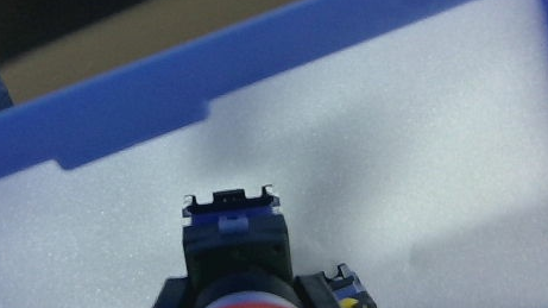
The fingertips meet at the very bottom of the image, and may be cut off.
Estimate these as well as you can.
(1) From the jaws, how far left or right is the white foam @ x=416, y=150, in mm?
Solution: Should be 76 mm to the right.
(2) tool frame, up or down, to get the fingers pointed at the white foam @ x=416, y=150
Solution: It's up in the gripper's frame.
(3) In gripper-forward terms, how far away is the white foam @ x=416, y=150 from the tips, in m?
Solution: 0.070 m more.
